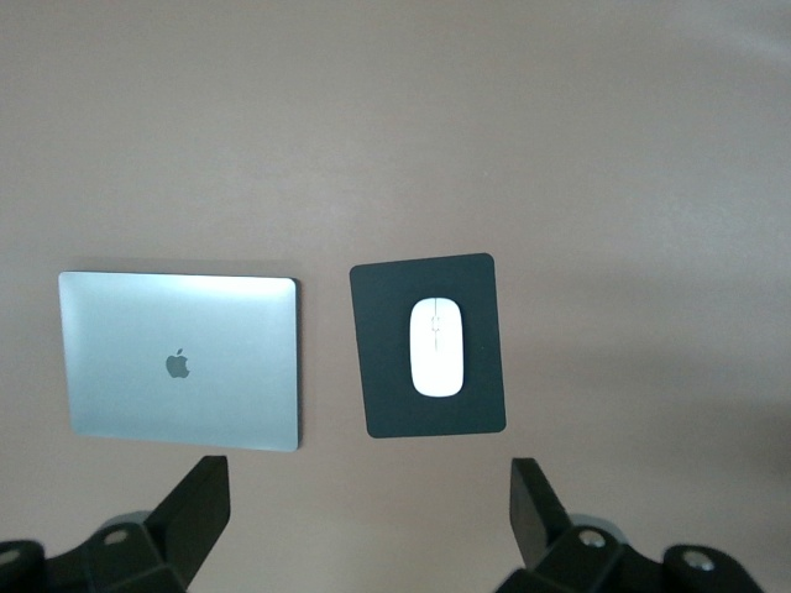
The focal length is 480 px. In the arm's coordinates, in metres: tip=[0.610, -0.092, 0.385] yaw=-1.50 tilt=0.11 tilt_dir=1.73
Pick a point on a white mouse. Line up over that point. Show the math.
White mouse: pixel (435, 321)
Going straight down, the gripper lands at: (427, 325)
Gap right in the picture ~ 0.009 m
Gap up in the picture ~ 0.003 m
Picture right, in the arm's axes = (cos(yaw), sin(yaw)) = (cos(-1.50), sin(-1.50)) = (0.071, -0.997)
Picture up, in the arm's axes = (-sin(yaw), cos(yaw)) = (0.997, 0.071)
Move = gap right * picture right + gap up * picture up = 0.009 * (0.071, -0.997) + 0.003 * (0.997, 0.071) = (0.004, -0.009) m
Target = tip + move = (0.610, -0.092) + (0.004, -0.009) = (0.614, -0.101) m
Length of the move = sqrt(0.004**2 + (-0.009)**2) = 0.010 m
Already lined up (within 0.02 m)? 0.010 < 0.02, so yes
